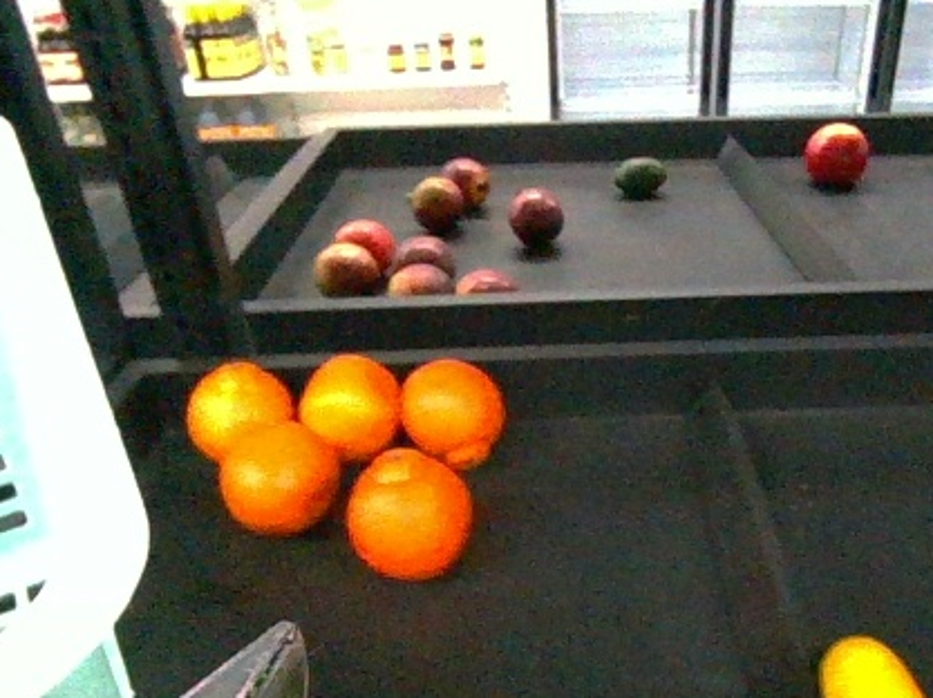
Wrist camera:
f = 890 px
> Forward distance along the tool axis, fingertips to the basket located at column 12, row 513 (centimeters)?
28.7 centimetres
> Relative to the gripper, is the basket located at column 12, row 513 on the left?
yes
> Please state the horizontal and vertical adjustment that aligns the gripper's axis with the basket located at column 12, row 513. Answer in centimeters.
left 29.8 centimetres; down 17.0 centimetres
